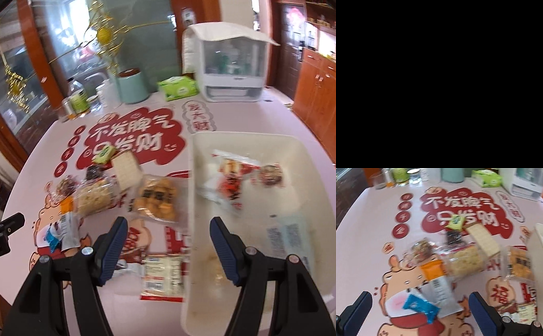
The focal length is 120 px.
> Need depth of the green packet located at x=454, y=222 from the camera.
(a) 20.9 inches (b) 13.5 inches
b
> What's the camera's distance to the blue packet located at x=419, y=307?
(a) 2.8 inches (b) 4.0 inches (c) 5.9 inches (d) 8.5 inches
d
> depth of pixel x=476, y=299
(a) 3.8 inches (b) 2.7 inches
a
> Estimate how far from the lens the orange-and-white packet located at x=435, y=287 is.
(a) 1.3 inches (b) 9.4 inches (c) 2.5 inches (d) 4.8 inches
b
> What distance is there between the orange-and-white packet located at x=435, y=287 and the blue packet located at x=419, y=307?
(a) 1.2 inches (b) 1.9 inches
b
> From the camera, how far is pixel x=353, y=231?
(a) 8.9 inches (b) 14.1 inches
b
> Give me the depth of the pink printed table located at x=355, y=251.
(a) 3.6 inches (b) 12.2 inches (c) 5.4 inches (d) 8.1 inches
b
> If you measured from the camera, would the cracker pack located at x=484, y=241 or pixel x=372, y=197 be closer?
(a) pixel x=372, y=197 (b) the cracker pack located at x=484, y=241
b
